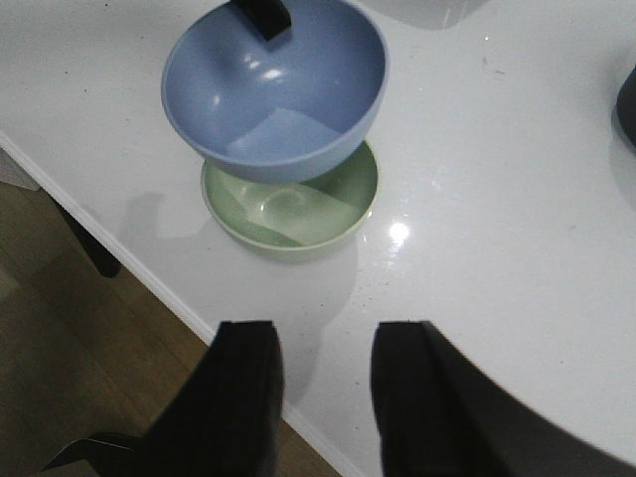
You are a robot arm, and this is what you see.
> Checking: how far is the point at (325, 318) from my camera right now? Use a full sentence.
From where the picture was taken, the point at (325, 318) is about 14 inches away.
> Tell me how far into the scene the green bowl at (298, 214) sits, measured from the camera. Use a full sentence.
The camera sees the green bowl at (298, 214) at a depth of 16 inches.
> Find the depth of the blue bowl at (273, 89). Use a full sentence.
The picture puts the blue bowl at (273, 89) at a depth of 14 inches.
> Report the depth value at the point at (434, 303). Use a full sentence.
The distance between the lens and the point at (434, 303) is 15 inches.
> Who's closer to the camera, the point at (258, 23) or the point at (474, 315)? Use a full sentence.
Of the point at (474, 315) and the point at (258, 23), the one nearer the lens is the point at (258, 23).
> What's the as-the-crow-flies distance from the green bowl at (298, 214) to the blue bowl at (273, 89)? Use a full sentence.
The actual distance between the green bowl at (298, 214) and the blue bowl at (273, 89) is close to 4 inches.
